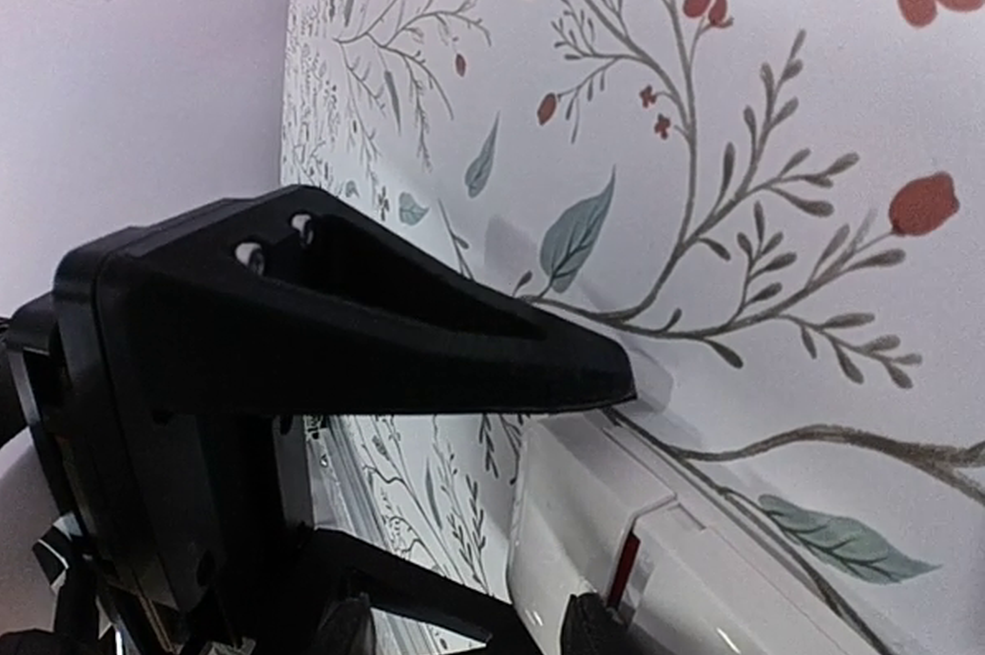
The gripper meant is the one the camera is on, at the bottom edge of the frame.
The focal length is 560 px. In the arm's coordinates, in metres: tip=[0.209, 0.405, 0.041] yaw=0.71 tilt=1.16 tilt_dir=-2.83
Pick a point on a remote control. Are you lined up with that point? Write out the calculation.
Remote control: at (705, 591)
Spot straight below the gripper: (560, 595)
Offset right in the picture ≈ 0.037 m
Offset up in the picture ≈ 0.018 m
Picture right, in the arm's axes = (cos(yaw), sin(yaw)) = (cos(0.71), sin(0.71)) = (0.758, 0.652)
Picture up, in the arm's axes = (-sin(yaw), cos(yaw)) = (-0.652, 0.758)
Move = offset right × picture right + offset up × picture up = 0.037 × (0.758, 0.652) + 0.018 × (-0.652, 0.758) = (0.016, 0.038) m
New position = tip + move = (0.209, 0.405) + (0.016, 0.038) = (0.225, 0.443) m
Distance to move = √(0.016² + 0.038²) = 0.041 m
Lined up (within 0.02 m)? 0.041 ≥ 0.02, so no
